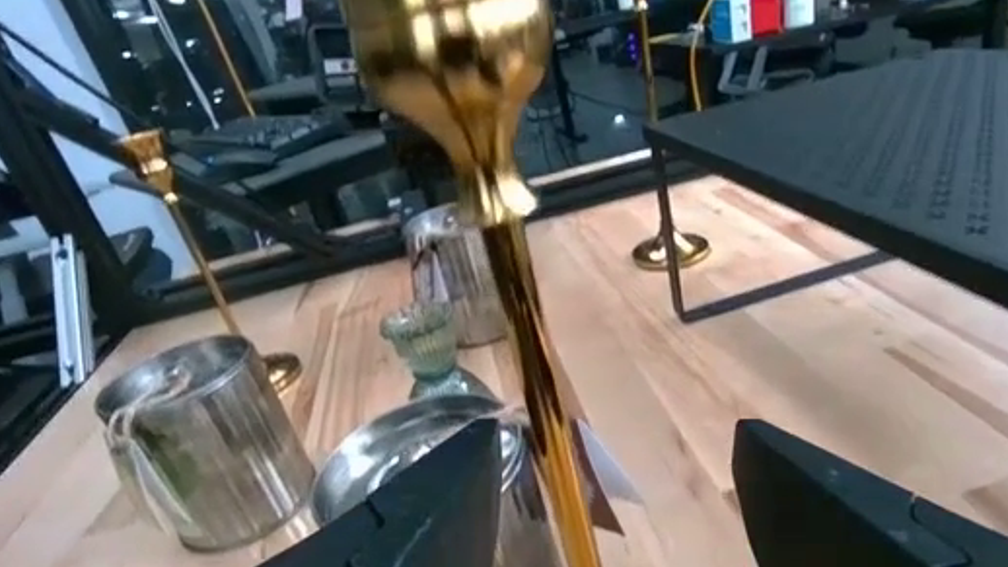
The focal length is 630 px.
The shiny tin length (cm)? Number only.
11.5
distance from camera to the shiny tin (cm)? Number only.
31.1
